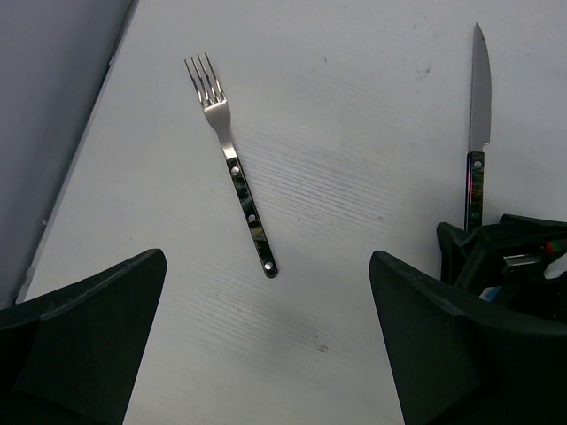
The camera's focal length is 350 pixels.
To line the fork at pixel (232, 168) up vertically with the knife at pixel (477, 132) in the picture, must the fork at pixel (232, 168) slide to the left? no
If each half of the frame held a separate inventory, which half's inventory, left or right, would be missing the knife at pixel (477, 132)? left
